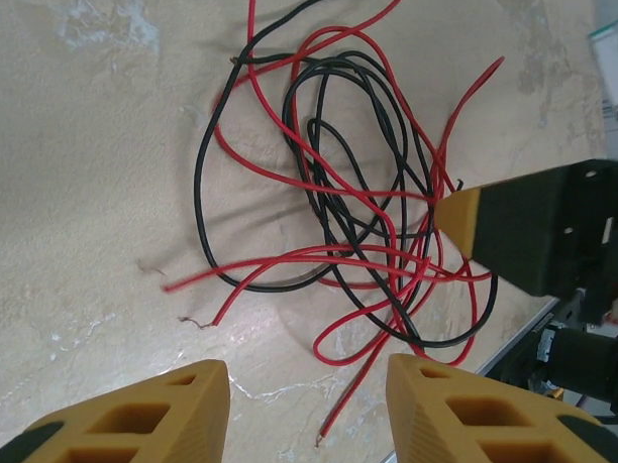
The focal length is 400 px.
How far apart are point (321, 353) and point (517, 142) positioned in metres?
0.293

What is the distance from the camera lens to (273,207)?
0.225 metres

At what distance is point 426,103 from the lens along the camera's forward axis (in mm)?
303

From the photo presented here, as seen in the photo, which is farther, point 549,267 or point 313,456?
point 313,456

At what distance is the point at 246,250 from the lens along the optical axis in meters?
0.216

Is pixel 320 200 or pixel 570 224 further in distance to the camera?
pixel 320 200

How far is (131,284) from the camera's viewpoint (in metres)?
0.181

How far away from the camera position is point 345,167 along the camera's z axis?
25.6 centimetres

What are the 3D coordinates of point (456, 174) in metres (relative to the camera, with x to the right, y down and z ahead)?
(0.124, -0.048, 0.331)

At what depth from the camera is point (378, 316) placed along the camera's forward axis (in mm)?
280

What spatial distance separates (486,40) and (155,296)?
348 mm

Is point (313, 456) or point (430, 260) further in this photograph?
point (430, 260)

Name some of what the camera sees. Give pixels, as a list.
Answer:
- cables (330, 192)

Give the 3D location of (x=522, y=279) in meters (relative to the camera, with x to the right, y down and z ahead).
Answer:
(0.100, 0.023, 0.185)

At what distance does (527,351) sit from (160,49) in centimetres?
42.1

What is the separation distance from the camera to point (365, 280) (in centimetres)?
27.1

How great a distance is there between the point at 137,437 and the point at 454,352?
0.326m

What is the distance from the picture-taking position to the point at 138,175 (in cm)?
18.1
